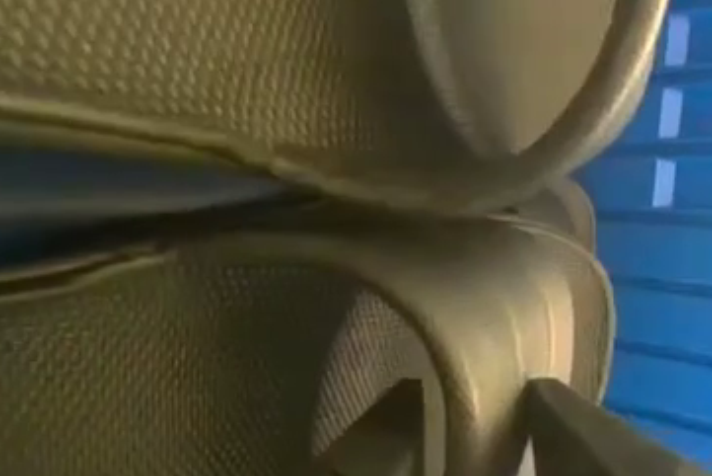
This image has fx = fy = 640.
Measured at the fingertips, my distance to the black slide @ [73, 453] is 0.06 meters.
